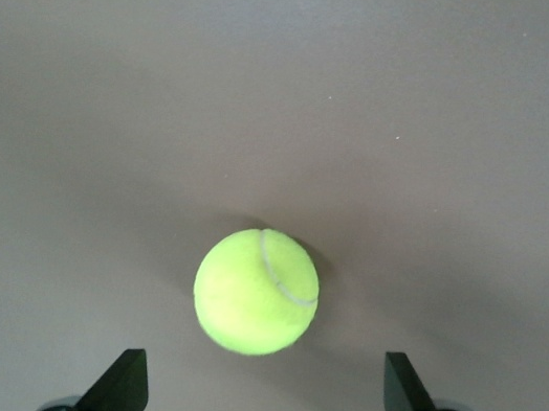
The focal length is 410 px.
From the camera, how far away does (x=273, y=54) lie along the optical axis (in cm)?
20.8

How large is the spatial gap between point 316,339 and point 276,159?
0.112 m

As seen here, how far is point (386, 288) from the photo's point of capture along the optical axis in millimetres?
228

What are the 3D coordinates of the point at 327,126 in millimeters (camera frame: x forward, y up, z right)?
(212, 41, 28)

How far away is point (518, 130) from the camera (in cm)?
19.5

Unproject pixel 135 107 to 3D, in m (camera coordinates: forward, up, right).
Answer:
(0.228, 0.054, -0.076)

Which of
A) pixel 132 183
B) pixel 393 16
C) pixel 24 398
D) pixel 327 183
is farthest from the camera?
pixel 24 398

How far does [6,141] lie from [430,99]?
243 mm

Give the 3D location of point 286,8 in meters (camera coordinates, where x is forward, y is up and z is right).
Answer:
(0.201, 0.097, 0.006)

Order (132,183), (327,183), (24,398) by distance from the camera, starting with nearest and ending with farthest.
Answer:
(327,183) < (132,183) < (24,398)

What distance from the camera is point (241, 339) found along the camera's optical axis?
0.186 meters

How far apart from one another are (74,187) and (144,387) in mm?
144

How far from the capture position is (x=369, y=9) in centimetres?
19.4

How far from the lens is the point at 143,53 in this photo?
8.66 inches

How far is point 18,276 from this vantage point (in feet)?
0.895

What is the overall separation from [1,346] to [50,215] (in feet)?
0.365

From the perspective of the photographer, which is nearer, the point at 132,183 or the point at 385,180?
the point at 385,180

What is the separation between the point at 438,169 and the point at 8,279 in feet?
0.912

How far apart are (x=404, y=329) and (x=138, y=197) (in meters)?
0.175

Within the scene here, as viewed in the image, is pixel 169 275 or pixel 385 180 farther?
pixel 169 275

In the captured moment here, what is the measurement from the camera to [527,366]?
0.224m

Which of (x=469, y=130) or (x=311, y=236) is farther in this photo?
(x=311, y=236)

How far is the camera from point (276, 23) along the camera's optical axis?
0.669 feet
